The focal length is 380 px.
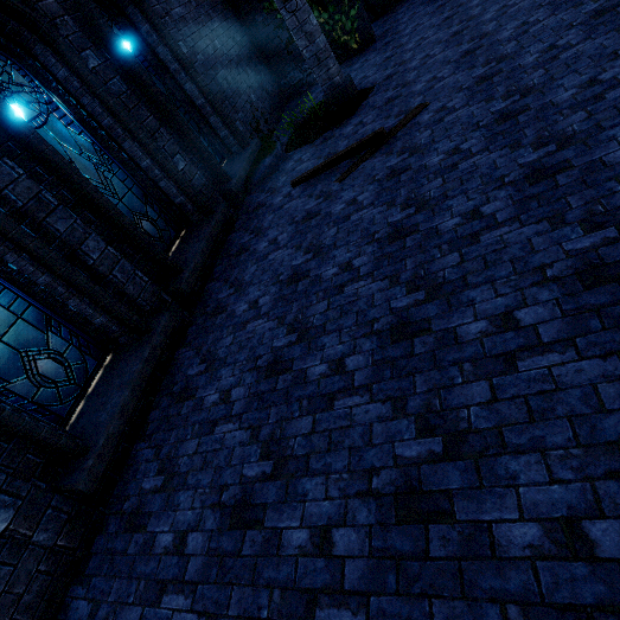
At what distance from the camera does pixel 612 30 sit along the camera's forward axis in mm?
4786

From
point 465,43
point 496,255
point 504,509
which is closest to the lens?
point 504,509

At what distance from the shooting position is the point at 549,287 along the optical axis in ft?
9.69

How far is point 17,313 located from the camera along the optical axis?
447 cm

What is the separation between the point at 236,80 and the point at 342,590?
37.9ft

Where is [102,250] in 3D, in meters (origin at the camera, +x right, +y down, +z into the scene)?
(-2.86, -0.81, 5.19)

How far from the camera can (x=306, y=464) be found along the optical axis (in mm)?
3135

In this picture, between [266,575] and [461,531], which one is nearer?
[461,531]

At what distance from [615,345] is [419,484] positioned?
1.53 m

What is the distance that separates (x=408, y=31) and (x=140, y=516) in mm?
12233

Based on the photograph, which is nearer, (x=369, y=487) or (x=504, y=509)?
(x=504, y=509)

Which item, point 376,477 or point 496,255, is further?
point 496,255

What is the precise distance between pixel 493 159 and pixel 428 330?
2.44 m

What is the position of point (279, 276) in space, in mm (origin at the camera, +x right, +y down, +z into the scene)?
(-451, -475, 5501)

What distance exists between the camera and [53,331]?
476 cm

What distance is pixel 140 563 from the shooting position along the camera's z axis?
344cm

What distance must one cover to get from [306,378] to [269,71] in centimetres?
1232

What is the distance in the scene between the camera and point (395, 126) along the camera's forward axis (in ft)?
21.7

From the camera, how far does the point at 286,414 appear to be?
3.64m

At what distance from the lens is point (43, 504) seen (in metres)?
3.72

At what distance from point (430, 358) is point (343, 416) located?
88 cm

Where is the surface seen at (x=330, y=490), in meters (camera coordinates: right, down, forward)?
(0.15, 1.37, 2.86)

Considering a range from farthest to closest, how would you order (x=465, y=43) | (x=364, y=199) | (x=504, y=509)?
1. (x=465, y=43)
2. (x=364, y=199)
3. (x=504, y=509)
